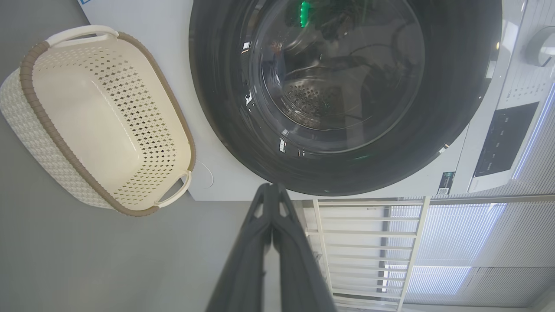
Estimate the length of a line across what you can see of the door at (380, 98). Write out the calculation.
Actual span ≈ 45.4 cm
Opposite edges: (198, 98), (483, 98)
Span in pixels = 483 − 198 = 285 px
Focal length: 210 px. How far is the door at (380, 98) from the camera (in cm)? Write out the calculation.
Depth = focal length × actual span ÷ span in pixels = 210 × 45.4 ÷ 285 = 33.5 cm
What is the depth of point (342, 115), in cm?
41.0
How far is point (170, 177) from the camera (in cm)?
43.4
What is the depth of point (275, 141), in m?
0.422
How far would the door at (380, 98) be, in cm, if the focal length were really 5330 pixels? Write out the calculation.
Depth = focal length × actual span ÷ span in pixels = 5330 × 45.4 ÷ 285 = 849.1 cm
